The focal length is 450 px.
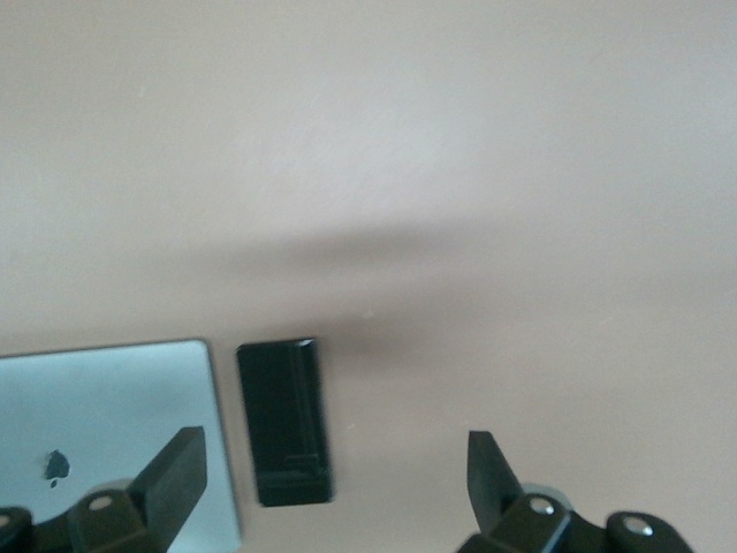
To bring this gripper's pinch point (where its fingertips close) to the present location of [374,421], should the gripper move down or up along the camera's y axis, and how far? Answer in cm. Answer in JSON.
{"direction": "down", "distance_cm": 7.2}

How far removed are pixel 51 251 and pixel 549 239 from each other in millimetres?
427

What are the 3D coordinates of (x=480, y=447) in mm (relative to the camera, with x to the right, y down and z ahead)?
(33, 50, 132)

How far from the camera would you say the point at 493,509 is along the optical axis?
0.387 feet

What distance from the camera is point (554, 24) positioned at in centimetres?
35.3

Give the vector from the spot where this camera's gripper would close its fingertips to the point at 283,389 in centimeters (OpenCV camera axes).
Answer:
(-6.7, 3.9, 23.0)

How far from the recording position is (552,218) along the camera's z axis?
380mm

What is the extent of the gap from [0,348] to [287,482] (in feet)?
0.921

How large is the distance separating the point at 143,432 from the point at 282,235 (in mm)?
219

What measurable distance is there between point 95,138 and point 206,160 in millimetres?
92

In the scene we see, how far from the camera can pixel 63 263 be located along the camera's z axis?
0.379 metres

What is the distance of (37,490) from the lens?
405 mm

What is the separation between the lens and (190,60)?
13.88 inches

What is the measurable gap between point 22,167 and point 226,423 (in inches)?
10.88

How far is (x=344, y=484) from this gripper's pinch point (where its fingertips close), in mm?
292

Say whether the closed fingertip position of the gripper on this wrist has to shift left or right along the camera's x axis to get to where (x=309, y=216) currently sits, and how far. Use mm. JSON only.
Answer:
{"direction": "left", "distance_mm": 42}

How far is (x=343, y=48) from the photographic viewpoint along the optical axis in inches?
13.90

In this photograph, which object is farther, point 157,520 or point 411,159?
point 411,159

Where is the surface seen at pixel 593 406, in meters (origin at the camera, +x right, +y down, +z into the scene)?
(0.207, 0.119, 0.411)

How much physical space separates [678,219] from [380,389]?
30.0 cm

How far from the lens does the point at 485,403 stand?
409 millimetres

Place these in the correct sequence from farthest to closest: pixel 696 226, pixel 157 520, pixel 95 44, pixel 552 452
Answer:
pixel 552 452, pixel 696 226, pixel 95 44, pixel 157 520

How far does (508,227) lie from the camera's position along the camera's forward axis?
0.381 meters

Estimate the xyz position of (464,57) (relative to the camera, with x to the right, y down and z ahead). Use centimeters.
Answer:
(7.5, -17.8, 35.6)

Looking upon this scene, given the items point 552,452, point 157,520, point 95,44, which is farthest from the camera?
point 552,452

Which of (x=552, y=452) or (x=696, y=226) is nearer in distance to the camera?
(x=696, y=226)
